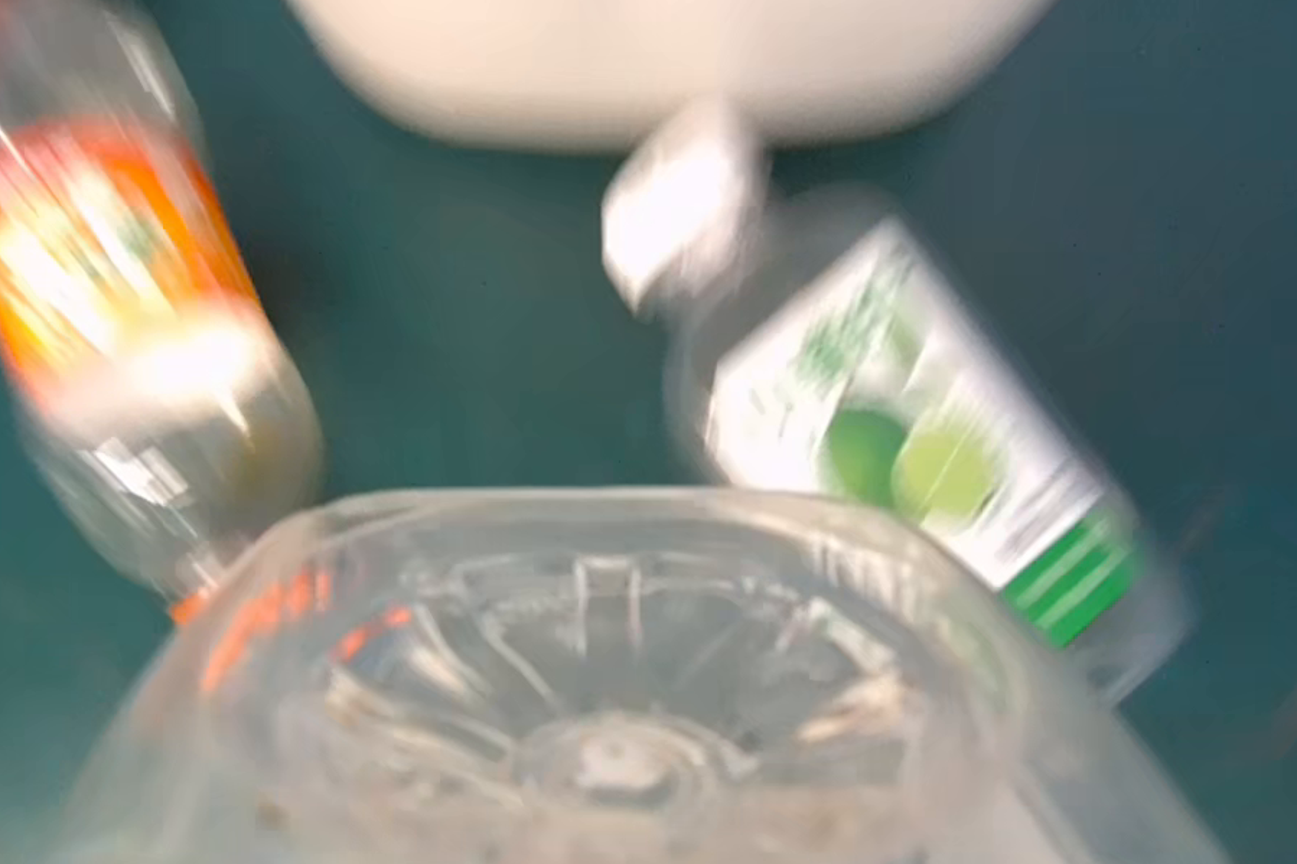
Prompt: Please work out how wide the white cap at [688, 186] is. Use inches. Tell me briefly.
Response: Close to 1.4 inches.

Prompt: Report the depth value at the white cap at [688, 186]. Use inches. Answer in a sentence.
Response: It's about 9.1 inches away.

